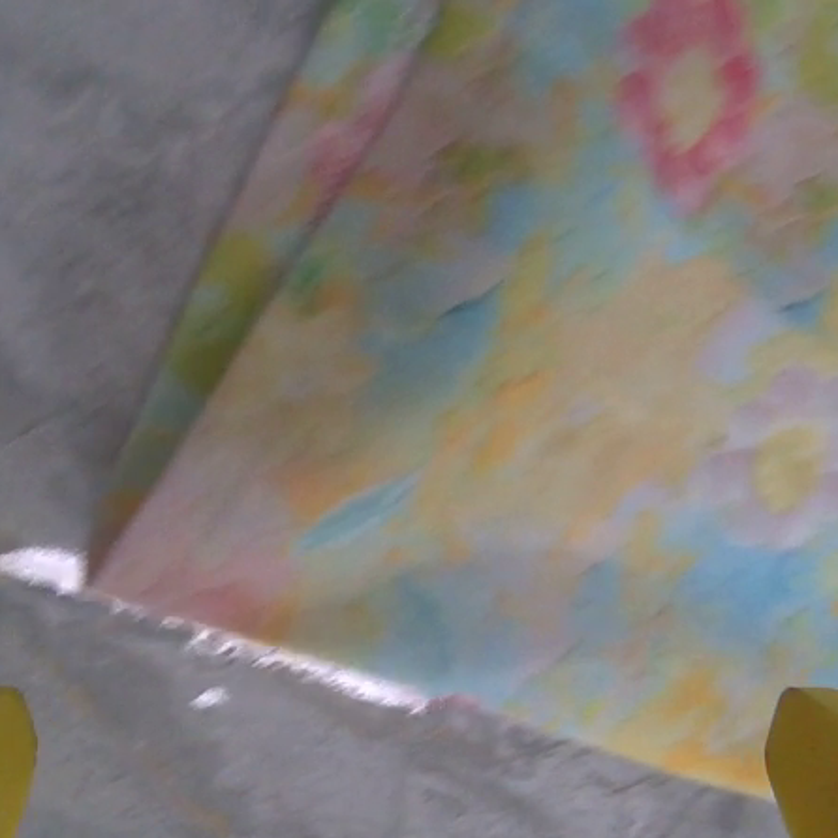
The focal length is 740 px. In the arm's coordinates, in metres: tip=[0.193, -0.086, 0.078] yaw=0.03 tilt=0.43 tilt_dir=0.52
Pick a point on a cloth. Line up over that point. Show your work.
Cloth: at (574, 361)
Going straight down, the gripper lands at: (279, 548)
Error right in the picture: about 0.068 m
Error up in the picture: about 0.035 m
Picture right, in the arm's axes = (cos(yaw), sin(yaw)) = (cos(0.03), sin(0.03)) = (1.000, 0.030)
Picture up, in the arm's axes = (-sin(yaw), cos(yaw)) = (-0.030, 1.000)
Move = error right * picture right + error up * picture up = 0.068 * (1.000, 0.030) + 0.035 * (-0.030, 1.000) = (0.067, 0.037) m
Goal = tip + move = (0.193, -0.086) + (0.067, 0.037) = (0.260, -0.049) m
Distance to move = sqrt(0.067^2 + 0.037^2) = 0.077 m
Lined up before the move (within 0.02 m)? 0.077 >= 0.02, so no
